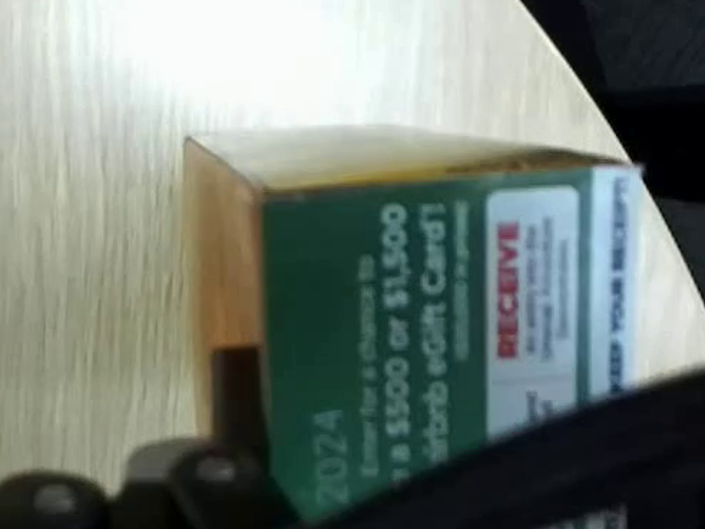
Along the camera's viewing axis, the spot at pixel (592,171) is 0.144m out.
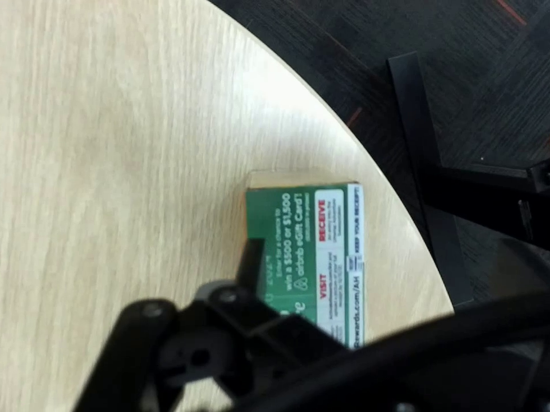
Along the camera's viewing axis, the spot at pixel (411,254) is 0.301m out.
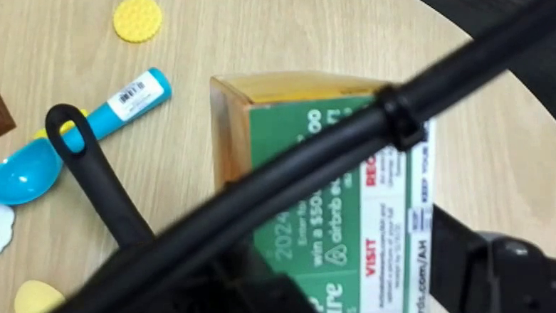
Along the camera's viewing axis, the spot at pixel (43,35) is 0.481m out.
